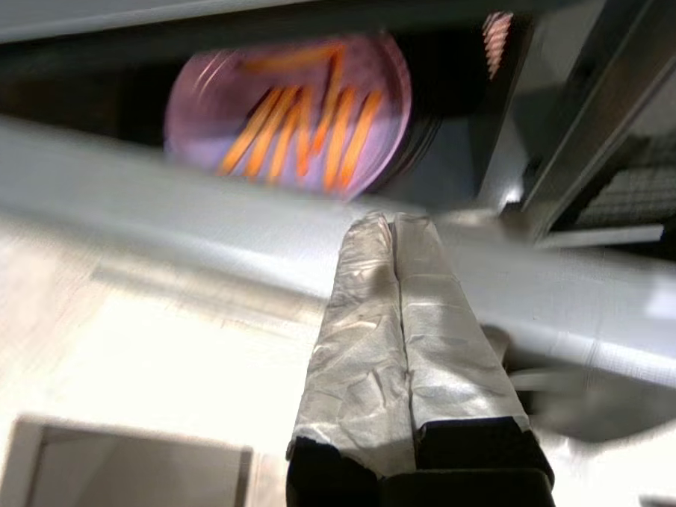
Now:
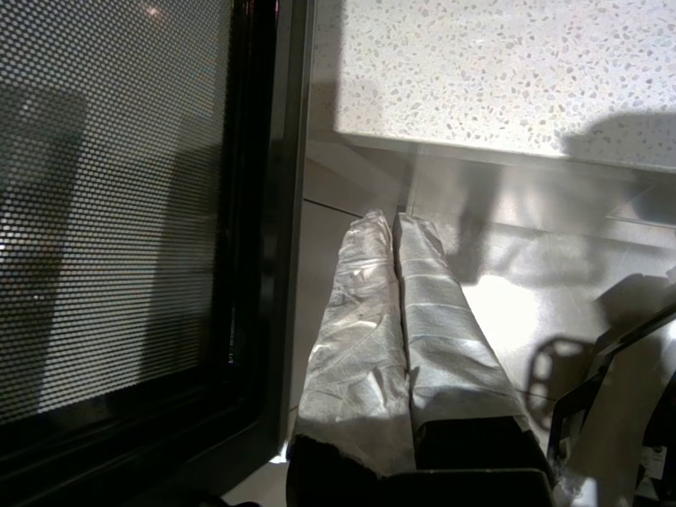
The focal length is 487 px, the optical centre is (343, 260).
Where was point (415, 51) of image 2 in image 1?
[202, 371]
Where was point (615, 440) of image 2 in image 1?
out of view
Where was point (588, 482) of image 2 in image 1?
out of view
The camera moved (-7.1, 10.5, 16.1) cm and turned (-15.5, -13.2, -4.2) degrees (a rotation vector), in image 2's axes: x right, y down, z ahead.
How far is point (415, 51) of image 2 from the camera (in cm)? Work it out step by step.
In image 1: (202, 371)
Lens distortion: small
With the camera's turn undone = (202, 371) rotated by (15.5, 13.2, 4.2) degrees = (318, 229)
Parallax in y = 229 - 51 = 178 px
Pixels from centre = 229 - 260 = -31 px
Depth = (focal length * move down - pixels from centre * move ahead) / parallax = (487 * 10.5 - (-31) * 16.1) / 178 = (5113.5 - (-499.1)) / 178 = 5612.6 / 178 = 31.5 cm
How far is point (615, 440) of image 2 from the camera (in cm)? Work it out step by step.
In image 1: out of view, so can't triangulate
Estimated depth ≈ 77.9 cm
